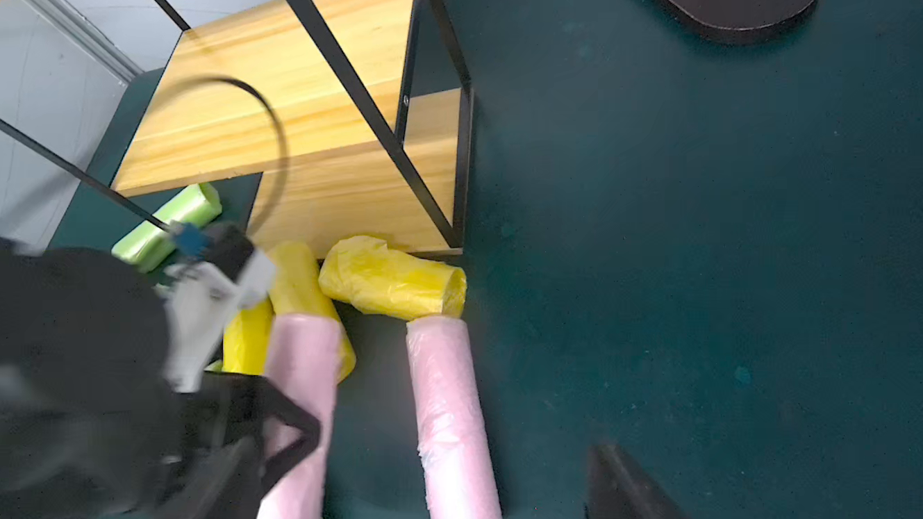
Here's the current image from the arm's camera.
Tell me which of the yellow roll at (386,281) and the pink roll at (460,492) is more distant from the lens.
That would be the yellow roll.
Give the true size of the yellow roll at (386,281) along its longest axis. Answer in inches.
close to 5.4 inches
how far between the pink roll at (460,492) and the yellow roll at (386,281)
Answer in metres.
0.166 metres
